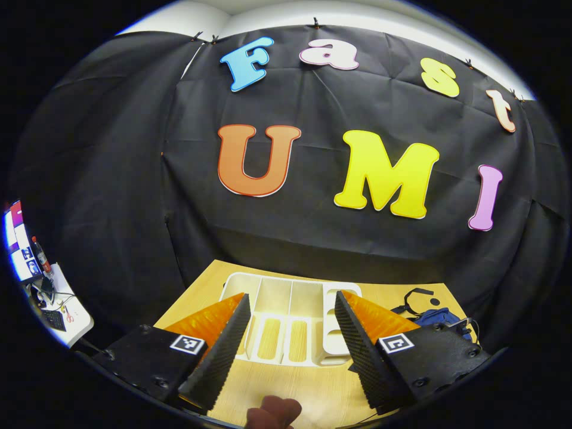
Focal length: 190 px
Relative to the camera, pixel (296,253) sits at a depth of 0.709 meters.
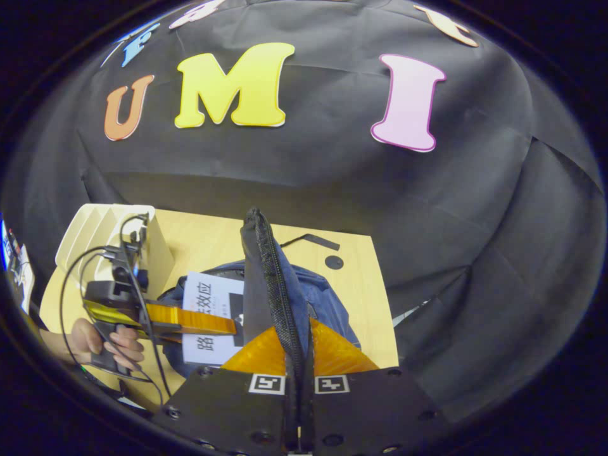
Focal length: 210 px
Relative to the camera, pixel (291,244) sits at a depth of 0.647 meters.
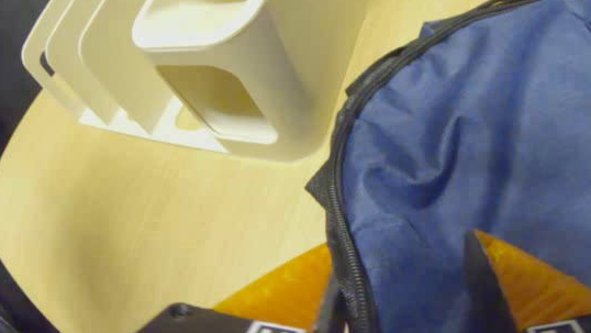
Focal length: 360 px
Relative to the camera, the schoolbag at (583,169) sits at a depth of 0.176 meters.
